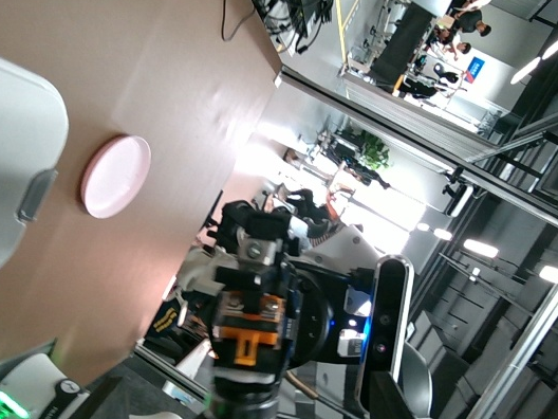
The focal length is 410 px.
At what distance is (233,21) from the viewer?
3.266 ft

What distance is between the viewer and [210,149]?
1282 mm

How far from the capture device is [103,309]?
1.140 meters

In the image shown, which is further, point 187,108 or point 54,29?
point 187,108

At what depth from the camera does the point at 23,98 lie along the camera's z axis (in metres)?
0.385

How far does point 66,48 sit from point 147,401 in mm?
1295

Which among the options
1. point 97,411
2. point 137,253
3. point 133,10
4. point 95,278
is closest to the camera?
point 97,411

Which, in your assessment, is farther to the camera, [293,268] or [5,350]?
[5,350]

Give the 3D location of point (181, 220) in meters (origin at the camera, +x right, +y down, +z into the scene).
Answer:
(-0.325, 0.038, 1.360)

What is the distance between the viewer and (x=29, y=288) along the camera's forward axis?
0.782 metres

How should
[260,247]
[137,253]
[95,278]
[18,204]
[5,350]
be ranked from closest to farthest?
[260,247], [18,204], [5,350], [95,278], [137,253]

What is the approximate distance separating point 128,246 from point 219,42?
566mm

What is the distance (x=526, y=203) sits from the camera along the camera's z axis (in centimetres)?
133.3

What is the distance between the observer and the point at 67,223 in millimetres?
795

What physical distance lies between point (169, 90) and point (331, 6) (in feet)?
2.553

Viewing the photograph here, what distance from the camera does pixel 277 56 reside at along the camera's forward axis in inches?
55.10

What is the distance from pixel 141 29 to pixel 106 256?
0.551m

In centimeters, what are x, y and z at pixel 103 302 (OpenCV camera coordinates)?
(-48.7, 25.6, 111.6)

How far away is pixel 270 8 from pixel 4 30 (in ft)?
2.635

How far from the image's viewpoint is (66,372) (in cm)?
112.1

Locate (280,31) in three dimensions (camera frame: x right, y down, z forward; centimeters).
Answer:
(0.5, -55.5, 129.9)

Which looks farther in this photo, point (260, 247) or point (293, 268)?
point (293, 268)

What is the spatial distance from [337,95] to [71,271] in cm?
101.7
